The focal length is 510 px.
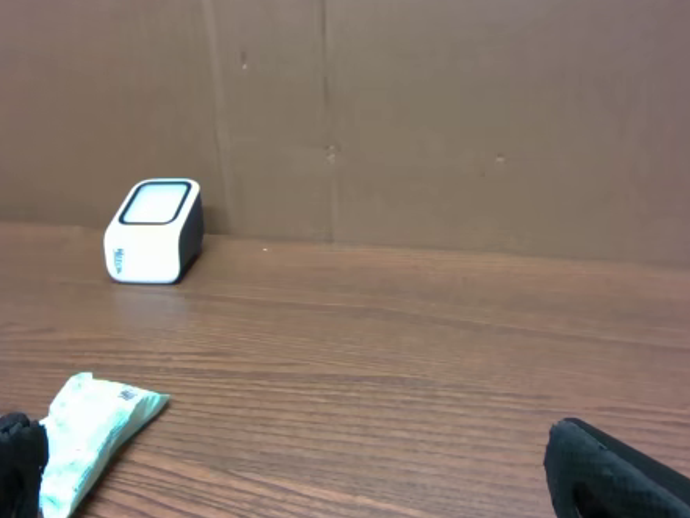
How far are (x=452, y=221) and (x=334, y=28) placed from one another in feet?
0.85

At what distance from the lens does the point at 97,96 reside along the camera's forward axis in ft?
2.17

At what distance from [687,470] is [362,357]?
22.9cm

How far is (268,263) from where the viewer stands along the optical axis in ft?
1.99

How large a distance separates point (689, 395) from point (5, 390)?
0.53 metres

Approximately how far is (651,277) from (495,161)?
20.2 cm

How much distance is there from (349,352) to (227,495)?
167mm

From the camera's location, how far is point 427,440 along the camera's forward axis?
1.147 ft

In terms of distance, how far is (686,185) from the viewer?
546mm

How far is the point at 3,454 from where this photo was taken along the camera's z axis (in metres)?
0.08

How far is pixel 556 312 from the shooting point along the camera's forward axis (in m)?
0.50

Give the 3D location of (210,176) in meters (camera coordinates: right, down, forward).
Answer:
(-0.181, -0.111, 0.667)

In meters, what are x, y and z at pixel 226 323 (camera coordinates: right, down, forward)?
(-0.116, 0.062, 0.488)

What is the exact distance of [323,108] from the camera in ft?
1.96

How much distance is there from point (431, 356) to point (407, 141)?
26.7 centimetres

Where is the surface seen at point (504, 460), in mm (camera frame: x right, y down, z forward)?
(101, 129, 333)

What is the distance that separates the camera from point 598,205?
1.888 ft

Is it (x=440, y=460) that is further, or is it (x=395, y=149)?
(x=395, y=149)

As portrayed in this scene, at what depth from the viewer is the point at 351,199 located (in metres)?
0.64

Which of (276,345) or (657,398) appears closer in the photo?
(657,398)

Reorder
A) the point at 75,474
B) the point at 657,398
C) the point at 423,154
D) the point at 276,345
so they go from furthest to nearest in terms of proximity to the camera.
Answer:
the point at 423,154 > the point at 276,345 > the point at 657,398 > the point at 75,474

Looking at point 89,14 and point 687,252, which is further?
point 89,14

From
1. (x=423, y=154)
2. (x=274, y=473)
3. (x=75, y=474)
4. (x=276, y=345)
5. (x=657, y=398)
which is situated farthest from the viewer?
(x=423, y=154)
